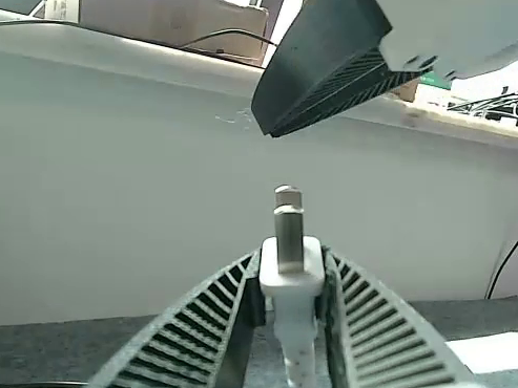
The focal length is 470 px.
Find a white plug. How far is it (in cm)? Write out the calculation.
Location: (291, 263)
Edge pixels: (263, 291), (320, 291)
Span in pixels = 320 − 263 = 57 px
Real span ≈ 1.4 cm
Distance = focal length × real span ÷ span in pixels = 470 × 1.4 ÷ 57 = 11.5 cm
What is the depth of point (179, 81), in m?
0.427
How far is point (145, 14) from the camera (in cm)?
40.7
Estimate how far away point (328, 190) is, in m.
0.546
